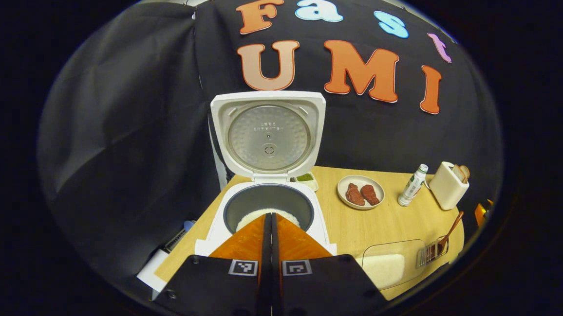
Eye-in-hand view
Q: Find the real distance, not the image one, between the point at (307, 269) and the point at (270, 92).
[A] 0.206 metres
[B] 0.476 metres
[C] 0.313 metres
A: C
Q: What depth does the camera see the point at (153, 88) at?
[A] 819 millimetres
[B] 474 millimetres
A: B
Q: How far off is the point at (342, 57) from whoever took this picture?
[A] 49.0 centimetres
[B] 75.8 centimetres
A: A
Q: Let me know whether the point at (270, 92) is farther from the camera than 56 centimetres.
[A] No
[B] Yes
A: A
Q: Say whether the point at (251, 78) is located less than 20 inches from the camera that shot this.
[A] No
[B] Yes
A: A
